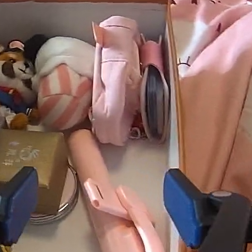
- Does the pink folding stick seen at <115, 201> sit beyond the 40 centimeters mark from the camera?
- no
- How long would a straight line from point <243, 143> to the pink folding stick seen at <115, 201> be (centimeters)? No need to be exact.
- 12 centimeters
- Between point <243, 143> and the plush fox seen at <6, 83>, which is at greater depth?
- the plush fox seen at <6, 83>
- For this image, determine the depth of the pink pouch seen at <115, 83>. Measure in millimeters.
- 321 millimeters
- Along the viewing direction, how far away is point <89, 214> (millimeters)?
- 313 millimeters
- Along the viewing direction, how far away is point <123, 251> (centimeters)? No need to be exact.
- 26 centimeters
